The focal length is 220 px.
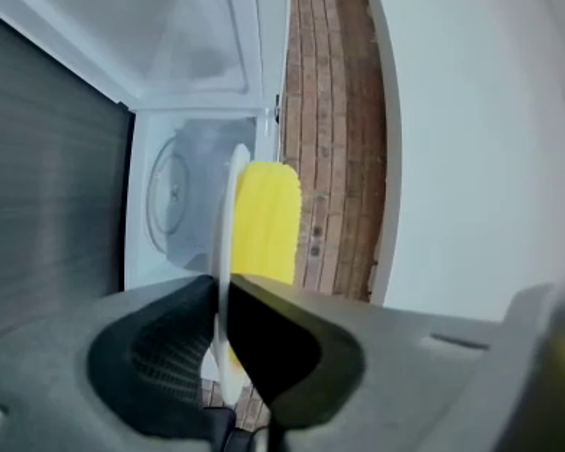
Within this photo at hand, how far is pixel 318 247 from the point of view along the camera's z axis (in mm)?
831

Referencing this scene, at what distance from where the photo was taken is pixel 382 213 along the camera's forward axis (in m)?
0.819

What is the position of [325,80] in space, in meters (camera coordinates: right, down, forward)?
(0.191, -0.533, 0.721)

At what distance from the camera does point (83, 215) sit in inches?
8.40

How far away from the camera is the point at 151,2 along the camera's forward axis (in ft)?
0.267

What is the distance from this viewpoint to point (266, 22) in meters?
0.118

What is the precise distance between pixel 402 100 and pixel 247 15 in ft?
2.371

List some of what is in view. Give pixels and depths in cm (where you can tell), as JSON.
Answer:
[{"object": "corn", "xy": [265, 227], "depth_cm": 14.2}, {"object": "plate", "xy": [226, 234]}]

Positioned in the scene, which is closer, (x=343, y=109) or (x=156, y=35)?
(x=156, y=35)

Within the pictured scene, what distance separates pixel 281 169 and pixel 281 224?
37mm

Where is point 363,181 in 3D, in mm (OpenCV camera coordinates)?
(299, -153, 798)

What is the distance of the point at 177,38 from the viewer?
0.126m

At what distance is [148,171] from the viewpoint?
0.288 m

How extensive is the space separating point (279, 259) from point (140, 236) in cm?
27.0

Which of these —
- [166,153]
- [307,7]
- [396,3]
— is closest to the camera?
[166,153]

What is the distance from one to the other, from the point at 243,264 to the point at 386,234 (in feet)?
2.427

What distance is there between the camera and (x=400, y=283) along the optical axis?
0.748 m

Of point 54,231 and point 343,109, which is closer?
point 54,231
